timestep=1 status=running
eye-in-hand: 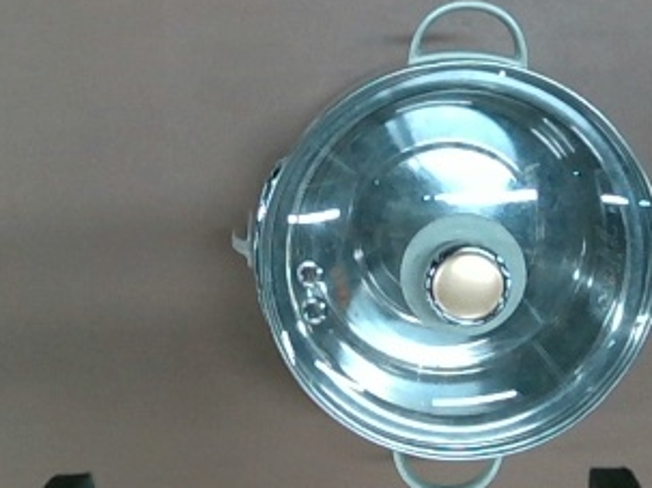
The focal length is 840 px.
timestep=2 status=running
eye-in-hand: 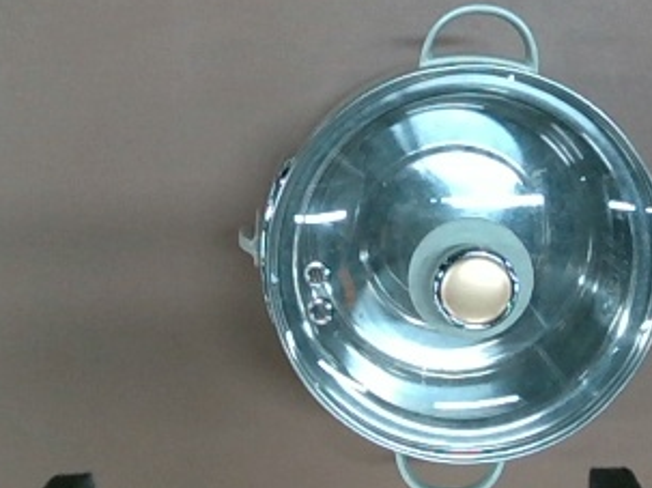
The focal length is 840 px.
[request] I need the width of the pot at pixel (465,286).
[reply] Edge to edge, the pot at pixel (465,286) spans 24.1 centimetres.
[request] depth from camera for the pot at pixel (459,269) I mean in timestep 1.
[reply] The pot at pixel (459,269) is at a depth of 44.8 centimetres.
